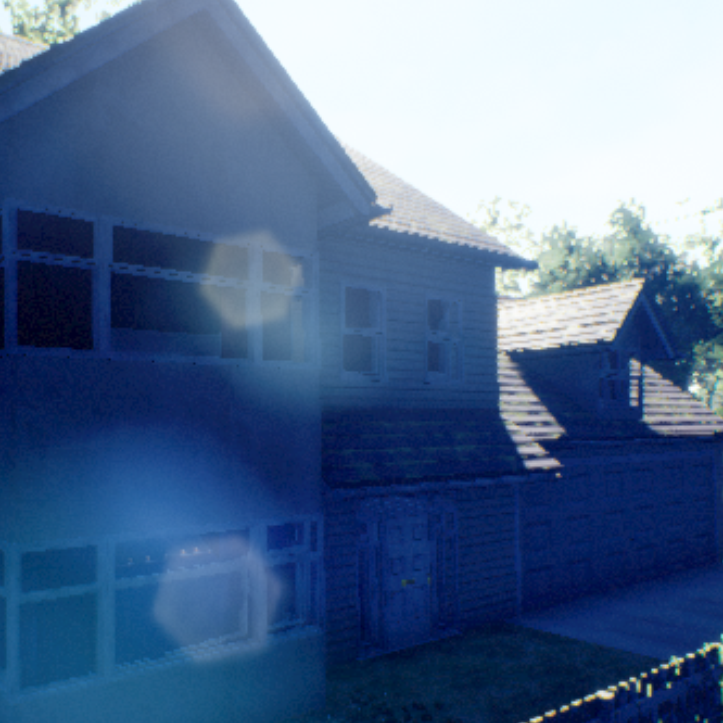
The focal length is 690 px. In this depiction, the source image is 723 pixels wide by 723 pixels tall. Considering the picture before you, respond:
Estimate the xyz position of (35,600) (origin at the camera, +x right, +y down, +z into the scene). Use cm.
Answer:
(-331, 244, 647)

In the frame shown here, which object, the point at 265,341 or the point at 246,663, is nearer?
the point at 246,663

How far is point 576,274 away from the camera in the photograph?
70272 millimetres

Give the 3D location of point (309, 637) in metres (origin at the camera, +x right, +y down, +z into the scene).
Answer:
(-0.69, 3.61, 8.86)

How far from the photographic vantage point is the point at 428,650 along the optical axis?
38.0 feet

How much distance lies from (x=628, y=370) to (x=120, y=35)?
48.2 ft

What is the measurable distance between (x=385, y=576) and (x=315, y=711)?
9.97ft

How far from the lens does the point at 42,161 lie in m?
6.97

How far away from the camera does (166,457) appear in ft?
25.1

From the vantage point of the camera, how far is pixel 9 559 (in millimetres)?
6317

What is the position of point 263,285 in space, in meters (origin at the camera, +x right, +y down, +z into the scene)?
(-1.28, -0.96, 8.87)

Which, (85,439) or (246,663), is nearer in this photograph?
(85,439)

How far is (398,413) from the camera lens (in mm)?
11985

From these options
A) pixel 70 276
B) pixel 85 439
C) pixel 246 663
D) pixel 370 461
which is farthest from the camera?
pixel 370 461

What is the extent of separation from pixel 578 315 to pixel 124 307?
10771 millimetres

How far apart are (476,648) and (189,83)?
9676mm

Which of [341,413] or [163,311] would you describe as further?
[163,311]

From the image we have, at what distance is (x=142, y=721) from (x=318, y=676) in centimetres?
257

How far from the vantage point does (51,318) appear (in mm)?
7261

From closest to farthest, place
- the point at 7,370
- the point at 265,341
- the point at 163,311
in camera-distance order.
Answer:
the point at 7,370 → the point at 265,341 → the point at 163,311

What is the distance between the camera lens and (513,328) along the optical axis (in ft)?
61.9

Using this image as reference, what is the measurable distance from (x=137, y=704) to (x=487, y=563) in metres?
7.92

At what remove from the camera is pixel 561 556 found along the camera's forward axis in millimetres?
15231
